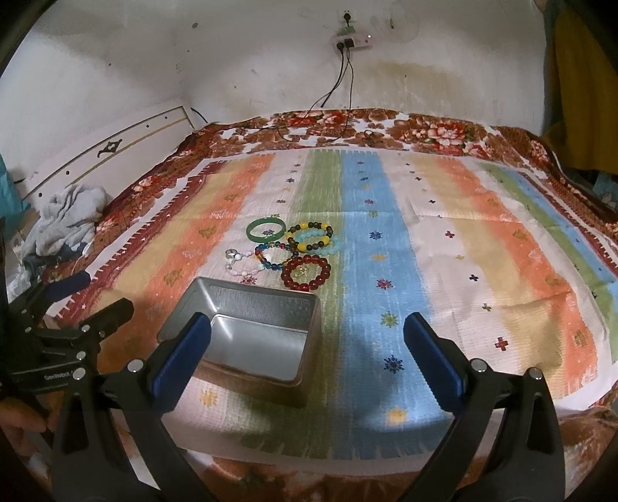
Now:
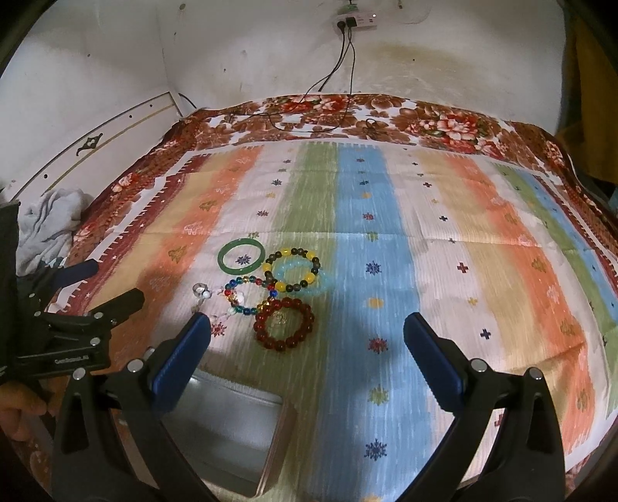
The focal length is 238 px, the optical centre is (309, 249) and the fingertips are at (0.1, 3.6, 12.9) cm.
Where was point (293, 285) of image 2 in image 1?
[312, 245]
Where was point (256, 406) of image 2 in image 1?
[286, 334]
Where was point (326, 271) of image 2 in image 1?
[338, 237]
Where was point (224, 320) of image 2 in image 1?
[255, 274]
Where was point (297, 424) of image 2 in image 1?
[322, 345]
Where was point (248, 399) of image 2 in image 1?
[279, 330]
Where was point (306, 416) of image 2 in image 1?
[330, 339]
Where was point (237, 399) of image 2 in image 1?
[269, 330]
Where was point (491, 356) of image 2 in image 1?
[480, 294]
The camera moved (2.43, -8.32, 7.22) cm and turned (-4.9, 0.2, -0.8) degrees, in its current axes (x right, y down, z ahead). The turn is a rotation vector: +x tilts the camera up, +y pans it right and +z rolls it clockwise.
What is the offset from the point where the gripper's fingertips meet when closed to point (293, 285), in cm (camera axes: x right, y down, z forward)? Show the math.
Match in image 1: (312, 245)
Lens distortion: small
Without the rotation = (312, 245) rotated by (4.9, -0.2, 0.8) degrees = (311, 225)
Disparity in y = 225 - 285 = -60 px
Pixels from centre = 225 - 249 = -24 px
Depth = (focal length · move down - pixels from centre · move ahead) / disparity = (238 · (-8.32) - (-24) · 7.22) / (-60) = (-1980.16 - (-173.28)) / (-60) = -1806.88 / (-60) = 30.1 cm
Right of the camera = (x - centre x) · depth / focal length = (293 - 309) · 30.1 / 238 = -2.0 cm
Down from the camera = (y - centre y) · depth / focal length = (285 - 249) · 30.1 / 238 = 4.6 cm
From the fingertips = (right, down, depth) - fingertips = (-2.0, 4.6, 30.1) - (0.1, 3.6, 12.9) = (-2.1, 1.0, 17.2) cm
Is that point where the fingertips would close? no
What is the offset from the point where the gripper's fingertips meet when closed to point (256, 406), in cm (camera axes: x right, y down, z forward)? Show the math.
Match in image 1: (286, 334)
Lens distortion: too large to triangulate
Estimated depth ≈ 19.5 cm
Right of the camera ≈ -5.3 cm
Down from the camera ≈ 15.7 cm
From the fingertips = (right, down, depth) - fingertips = (-5.3, 15.7, 19.5) - (0.1, 3.6, 12.9) = (-5.4, 12.1, 6.6) cm
Is that point where the fingertips would close? no
